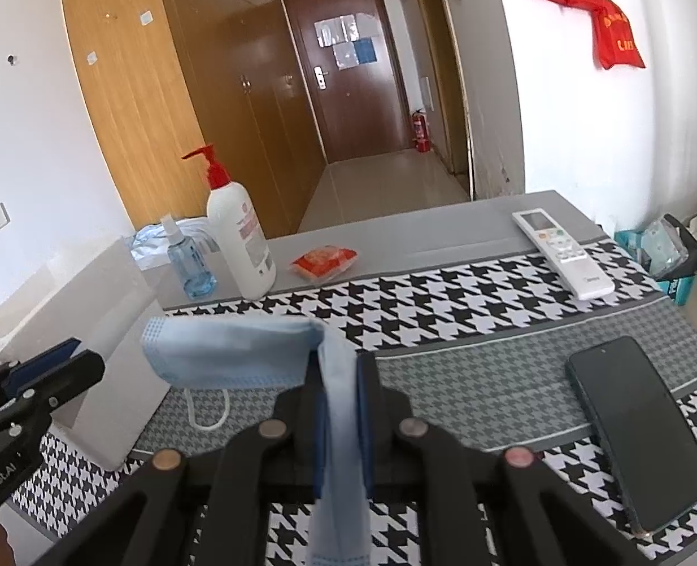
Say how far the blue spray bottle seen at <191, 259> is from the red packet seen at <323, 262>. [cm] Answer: 19.0
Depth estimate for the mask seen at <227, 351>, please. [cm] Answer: 12.2
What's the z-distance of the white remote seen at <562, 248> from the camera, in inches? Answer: 13.2
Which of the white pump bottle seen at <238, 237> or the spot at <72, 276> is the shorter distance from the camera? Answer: spot at <72, 276>
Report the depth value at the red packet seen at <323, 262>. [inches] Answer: 16.6
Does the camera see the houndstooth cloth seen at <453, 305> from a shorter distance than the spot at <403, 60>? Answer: Yes.
